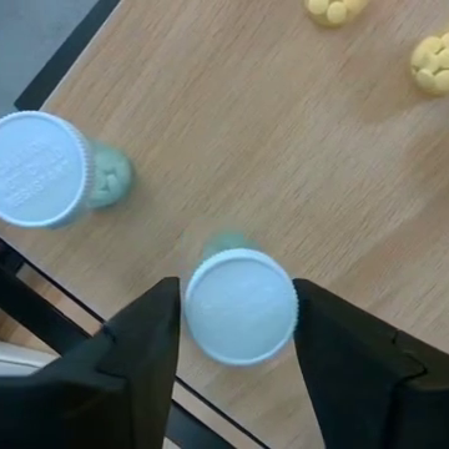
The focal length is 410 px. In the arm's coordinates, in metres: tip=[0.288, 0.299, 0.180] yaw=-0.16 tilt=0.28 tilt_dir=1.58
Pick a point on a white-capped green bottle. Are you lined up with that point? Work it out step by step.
White-capped green bottle: pixel (241, 303)
Where the gripper would land: (243, 298)
Error right in the picture ≈ -0.002 m
Error up in the picture ≈ 0.004 m
Picture right, in the arm's axes = (cos(yaw), sin(yaw)) = (cos(-0.16), sin(-0.16)) = (0.987, -0.159)
Picture up, in the arm's axes = (-sin(yaw), cos(yaw)) = (0.159, 0.987)
Move = error right × picture right + error up × picture up = -0.002 × (0.987, -0.159) + 0.004 × (0.159, 0.987) = (-0.001, 0.004) m
New position = tip + move = (0.288, 0.299) + (-0.001, 0.004) = (0.287, 0.303) m
Distance to move = √((-0.001)² + 0.004²) = 0.004 m
Lined up (within 0.02 m)? 0.004 < 0.02, so yes
